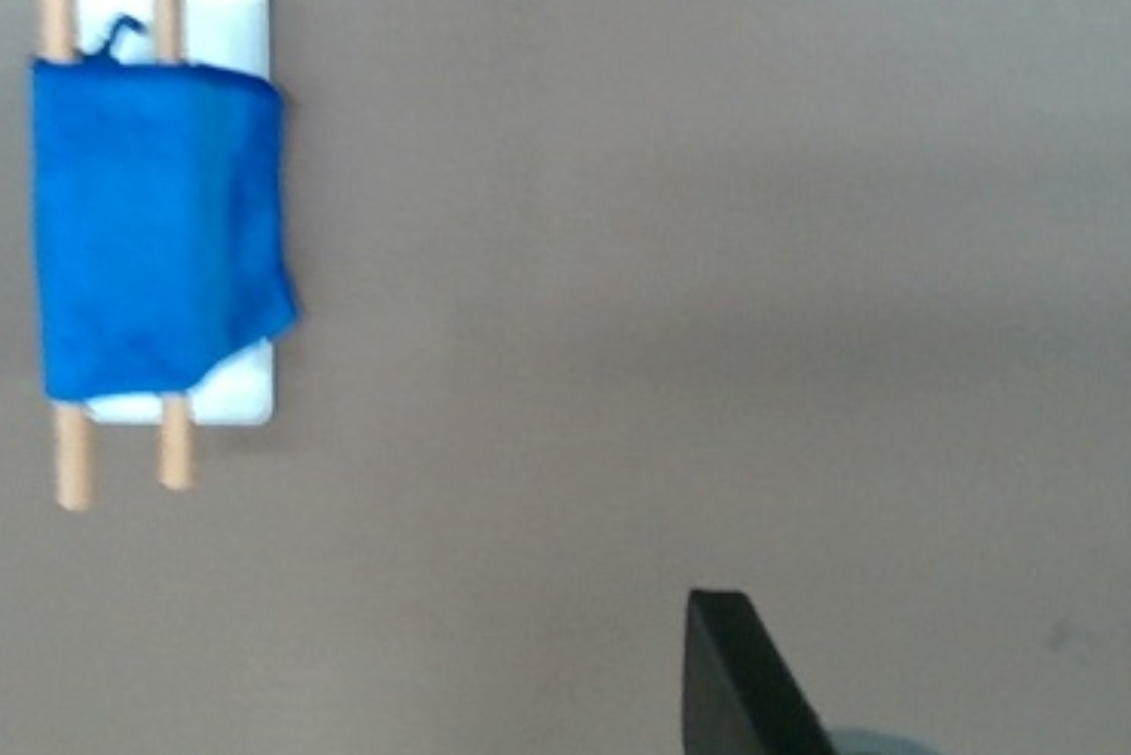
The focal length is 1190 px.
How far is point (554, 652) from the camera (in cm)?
67.5
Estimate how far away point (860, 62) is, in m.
0.631
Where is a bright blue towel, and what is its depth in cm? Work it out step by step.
Location: (160, 233)
Edge pixels: (153, 65), (172, 392)
Span in pixels = sqrt((172 - 153)^2 + (392 - 65)^2) = 328 px
True span ≈ 14.8 cm
Depth = focal length * true span / span in pixels = 1190 * 14.8 / 328 = 53.7 cm
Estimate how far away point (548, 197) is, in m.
0.643
